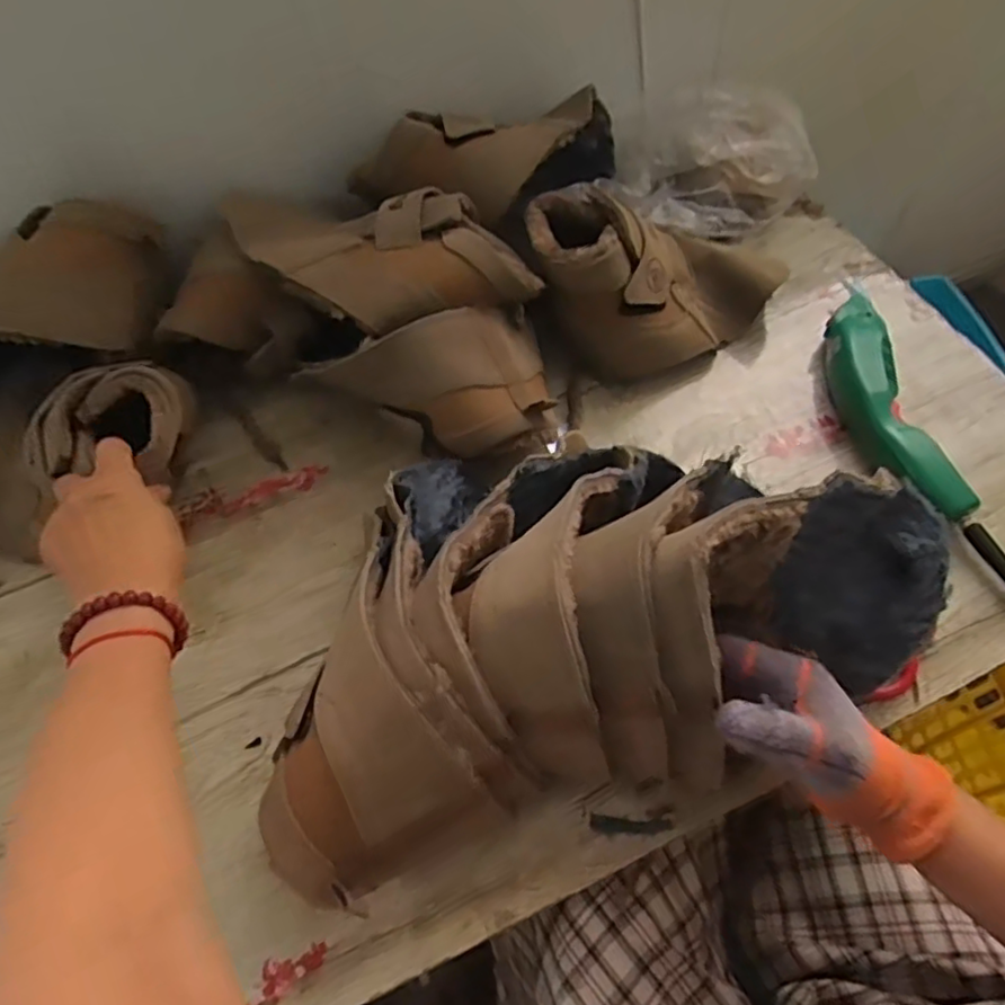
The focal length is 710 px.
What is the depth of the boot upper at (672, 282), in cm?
61.1
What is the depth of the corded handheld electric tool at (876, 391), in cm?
57.1
